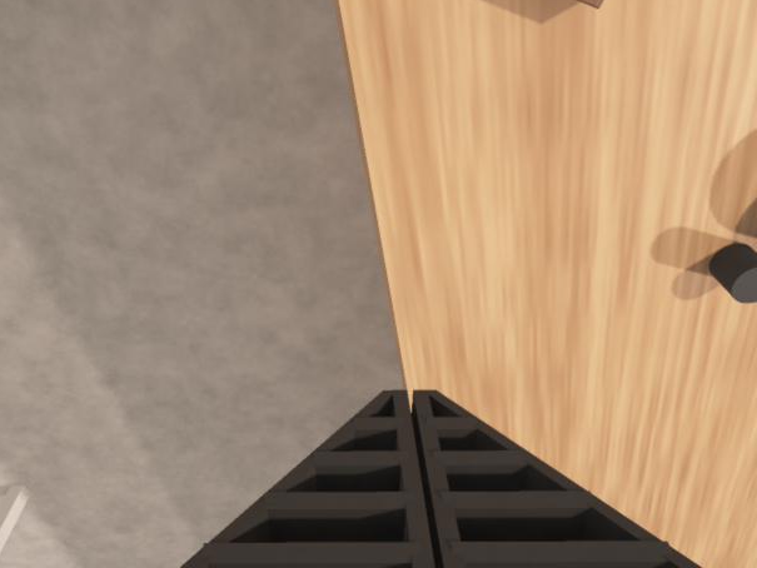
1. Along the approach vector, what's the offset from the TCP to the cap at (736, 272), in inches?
4.8 inches
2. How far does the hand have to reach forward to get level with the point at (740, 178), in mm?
137 millimetres
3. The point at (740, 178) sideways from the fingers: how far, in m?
right by 0.145 metres
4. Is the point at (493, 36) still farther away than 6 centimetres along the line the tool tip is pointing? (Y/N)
Y
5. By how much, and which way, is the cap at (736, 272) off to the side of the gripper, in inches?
right by 5.8 inches
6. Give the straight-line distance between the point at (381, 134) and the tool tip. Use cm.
13.5 centimetres
